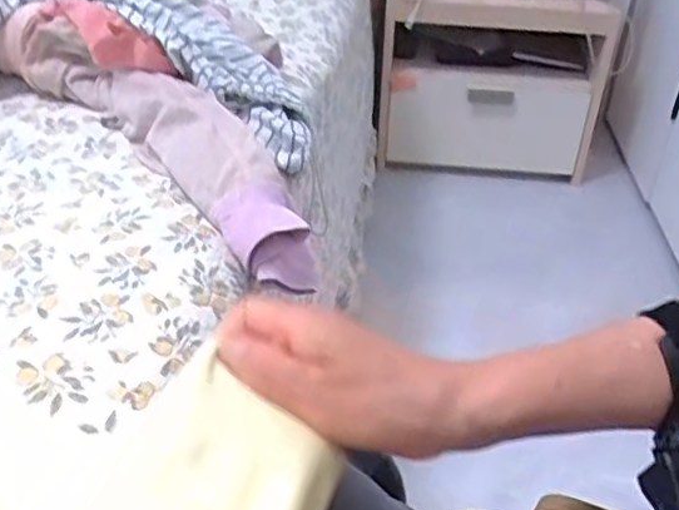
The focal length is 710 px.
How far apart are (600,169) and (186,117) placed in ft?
4.112

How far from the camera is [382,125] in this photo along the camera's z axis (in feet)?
4.843

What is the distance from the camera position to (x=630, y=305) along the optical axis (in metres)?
1.468

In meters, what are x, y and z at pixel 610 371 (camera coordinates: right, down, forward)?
(0.125, 0.054, 0.324)

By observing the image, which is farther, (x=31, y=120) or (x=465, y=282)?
(x=465, y=282)

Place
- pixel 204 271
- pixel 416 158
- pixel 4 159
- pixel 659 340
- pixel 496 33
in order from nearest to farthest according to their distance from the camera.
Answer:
pixel 659 340, pixel 204 271, pixel 4 159, pixel 496 33, pixel 416 158

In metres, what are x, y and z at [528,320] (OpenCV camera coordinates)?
(0.396, 0.137, 1.483)

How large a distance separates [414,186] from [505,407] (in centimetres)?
121.5

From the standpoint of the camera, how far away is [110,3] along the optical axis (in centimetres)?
68.0

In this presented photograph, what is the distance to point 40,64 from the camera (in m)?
0.712

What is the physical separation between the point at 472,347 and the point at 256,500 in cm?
125.8

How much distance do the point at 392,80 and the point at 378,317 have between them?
1.549ft

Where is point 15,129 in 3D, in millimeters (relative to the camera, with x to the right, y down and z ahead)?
(-301, -117, 675)

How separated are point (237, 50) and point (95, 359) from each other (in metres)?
0.374

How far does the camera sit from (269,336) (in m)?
0.339

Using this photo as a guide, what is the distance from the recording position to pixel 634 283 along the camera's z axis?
1.462 metres

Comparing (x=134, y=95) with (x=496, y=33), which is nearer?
(x=134, y=95)

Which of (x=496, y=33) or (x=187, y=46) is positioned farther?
(x=496, y=33)

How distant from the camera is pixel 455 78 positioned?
139.9 cm

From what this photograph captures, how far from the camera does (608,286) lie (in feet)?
4.710

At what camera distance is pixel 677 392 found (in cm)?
32.7

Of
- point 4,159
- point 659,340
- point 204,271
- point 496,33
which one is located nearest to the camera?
point 659,340

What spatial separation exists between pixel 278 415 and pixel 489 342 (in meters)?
1.222
